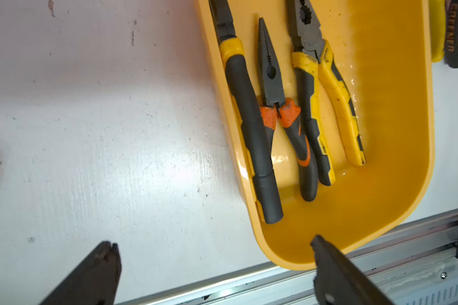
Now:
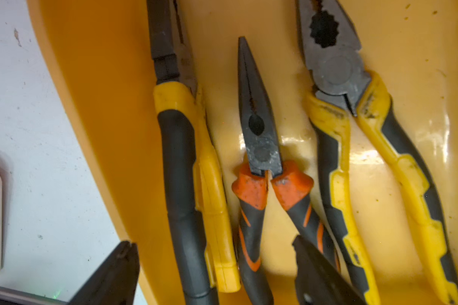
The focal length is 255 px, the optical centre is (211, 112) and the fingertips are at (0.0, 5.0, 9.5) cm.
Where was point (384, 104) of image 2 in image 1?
[331, 54]
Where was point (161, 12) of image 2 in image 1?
out of view
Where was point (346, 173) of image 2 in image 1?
[317, 95]
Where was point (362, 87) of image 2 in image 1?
[322, 46]
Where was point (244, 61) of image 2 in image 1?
[263, 32]
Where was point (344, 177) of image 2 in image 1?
[316, 98]
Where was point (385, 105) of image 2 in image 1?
[332, 55]
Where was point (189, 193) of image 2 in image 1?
[253, 107]
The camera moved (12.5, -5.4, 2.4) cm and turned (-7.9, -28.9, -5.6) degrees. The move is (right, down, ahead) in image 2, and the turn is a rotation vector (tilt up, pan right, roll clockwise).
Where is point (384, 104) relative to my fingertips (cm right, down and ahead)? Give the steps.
Match in image 1: (331, 54)
Lens distortion: small
Corrected for the turn = (331, 54) rotated by (7.9, 28.9, 5.6) degrees = (593, -2)
Parallax in x = 593 - 384 = 209 px
Pixels from centre = 593 - 211 = 382 px
Depth = (focal length * move right - pixels from centre * move ahead) / parallax = (255 * 12.5 - 382 * 2.4) / 209 = (3187.5 - 916.8) / 209 = 2270.7 / 209 = 10.9 cm
Right of the camera = (x - centre x) * depth / focal length = (384 - 211) * 10.9 / 255 = 7.4 cm
Down from the camera = (y - centre y) * depth / focal length = (104 - 112) * 10.9 / 255 = -0.3 cm
From the fingertips = (right, down, depth) - fingertips = (7.4, -0.3, 10.9) - (0.0, 5.0, 9.5) = (7.4, -5.3, 1.4) cm
Between the fingers? no
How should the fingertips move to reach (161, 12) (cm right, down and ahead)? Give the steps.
Match in image 1: out of view, so can't triangulate
Depth ~ 12.0 cm
Right of the camera ~ -2.4 cm
Down from the camera ~ -4.4 cm
From the fingertips = (right, down, depth) - fingertips = (-2.4, -4.4, 12.0) - (0.0, 5.0, 9.5) = (-2.4, -9.4, 2.5) cm
Between the fingers? no
